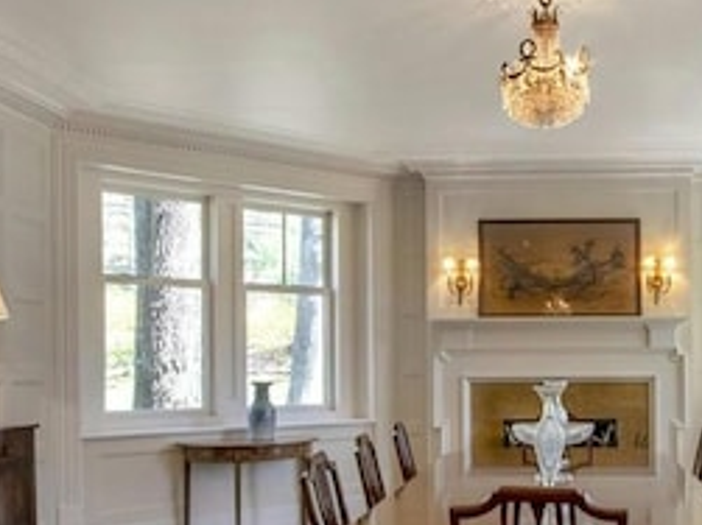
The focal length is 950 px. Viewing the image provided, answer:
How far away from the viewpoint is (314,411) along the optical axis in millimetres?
6902

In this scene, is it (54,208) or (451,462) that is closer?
(451,462)

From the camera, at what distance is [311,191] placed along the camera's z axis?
699 cm

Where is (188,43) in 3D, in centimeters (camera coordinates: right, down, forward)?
(-71, -101, 487)

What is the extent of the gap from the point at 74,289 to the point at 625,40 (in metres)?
3.50

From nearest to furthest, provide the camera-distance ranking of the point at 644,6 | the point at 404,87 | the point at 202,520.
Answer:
the point at 644,6 < the point at 404,87 < the point at 202,520

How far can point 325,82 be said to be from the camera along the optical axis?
212 inches

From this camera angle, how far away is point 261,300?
6890mm

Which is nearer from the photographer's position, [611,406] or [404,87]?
[404,87]

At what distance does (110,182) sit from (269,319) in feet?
4.37

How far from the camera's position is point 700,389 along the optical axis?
6.55 metres

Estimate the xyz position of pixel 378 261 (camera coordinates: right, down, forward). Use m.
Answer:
(0.23, 0.00, 7.10)

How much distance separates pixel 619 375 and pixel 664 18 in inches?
124

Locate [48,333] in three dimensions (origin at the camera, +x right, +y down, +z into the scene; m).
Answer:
(-1.64, 0.43, 5.85)

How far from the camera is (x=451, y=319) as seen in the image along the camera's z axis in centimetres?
680

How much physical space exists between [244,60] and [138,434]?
8.15 ft

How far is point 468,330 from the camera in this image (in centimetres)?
684

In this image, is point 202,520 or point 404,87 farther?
point 202,520

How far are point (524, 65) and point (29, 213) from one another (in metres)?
3.26

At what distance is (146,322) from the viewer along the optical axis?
648 centimetres

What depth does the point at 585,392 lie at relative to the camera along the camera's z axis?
6.69 m

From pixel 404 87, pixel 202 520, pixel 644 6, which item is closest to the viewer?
pixel 644 6

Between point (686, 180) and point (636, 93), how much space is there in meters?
1.70
